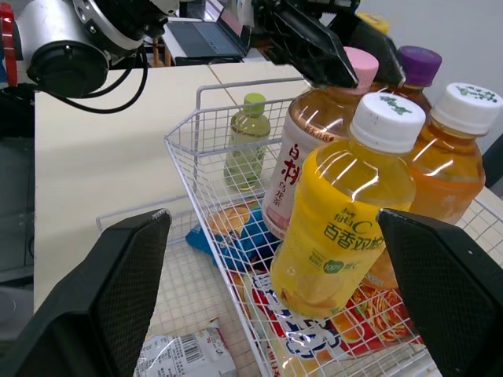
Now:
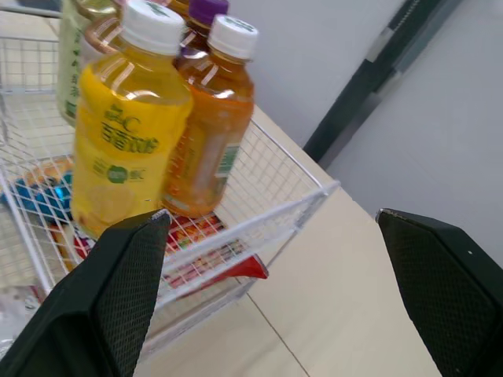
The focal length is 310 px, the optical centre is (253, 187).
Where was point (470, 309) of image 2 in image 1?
on the gripper
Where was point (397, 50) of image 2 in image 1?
out of view
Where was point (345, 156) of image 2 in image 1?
out of view
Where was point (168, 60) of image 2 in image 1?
[400, 155]
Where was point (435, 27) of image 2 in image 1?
out of view
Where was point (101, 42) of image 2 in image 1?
[306, 124]
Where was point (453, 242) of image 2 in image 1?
on the gripper
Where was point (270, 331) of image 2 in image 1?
out of view
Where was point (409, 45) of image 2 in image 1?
out of view
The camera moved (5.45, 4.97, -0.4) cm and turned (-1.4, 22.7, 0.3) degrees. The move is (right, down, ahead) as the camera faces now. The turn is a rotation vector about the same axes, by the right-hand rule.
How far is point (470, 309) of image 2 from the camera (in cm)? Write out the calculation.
Same point in image 1: it moves with the camera, so can't triangulate
Depth by eye ≈ 6.3 cm
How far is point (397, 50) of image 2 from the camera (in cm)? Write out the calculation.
Same point in image 1: out of view, so can't triangulate
Depth by eye ≈ 69.6 cm
